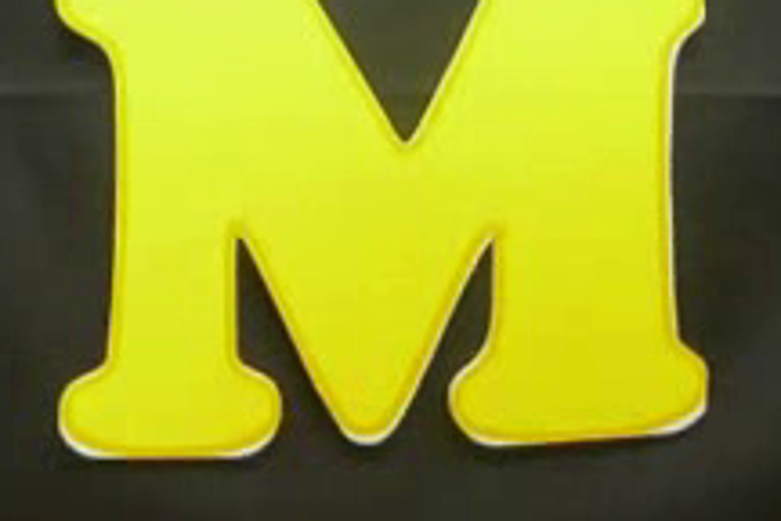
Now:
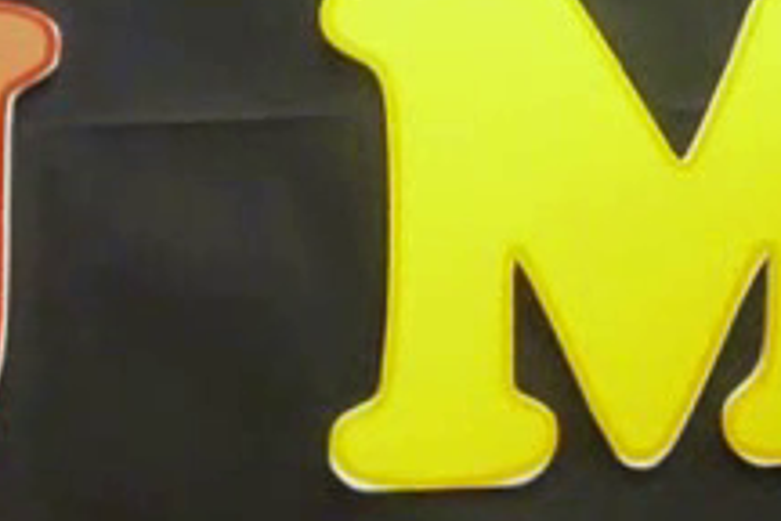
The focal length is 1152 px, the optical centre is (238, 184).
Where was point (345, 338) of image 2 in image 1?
[74, 309]
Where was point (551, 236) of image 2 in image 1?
[273, 214]
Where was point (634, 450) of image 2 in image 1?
[359, 426]
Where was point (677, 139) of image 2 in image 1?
[402, 123]
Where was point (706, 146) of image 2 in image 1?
[432, 130]
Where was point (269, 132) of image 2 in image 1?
[5, 107]
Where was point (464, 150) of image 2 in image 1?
[189, 128]
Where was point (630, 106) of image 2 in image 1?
[356, 90]
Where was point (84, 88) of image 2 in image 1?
out of view
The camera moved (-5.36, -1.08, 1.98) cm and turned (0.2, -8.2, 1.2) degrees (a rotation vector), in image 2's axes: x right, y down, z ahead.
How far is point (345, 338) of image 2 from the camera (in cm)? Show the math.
Match in image 1: (74, 309)
Lens distortion: too large to triangulate
Estimated depth ≈ 56.4 cm
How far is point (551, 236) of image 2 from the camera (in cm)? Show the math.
Match in image 1: (273, 214)
Lens distortion: too large to triangulate
Estimated depth ≈ 55.1 cm
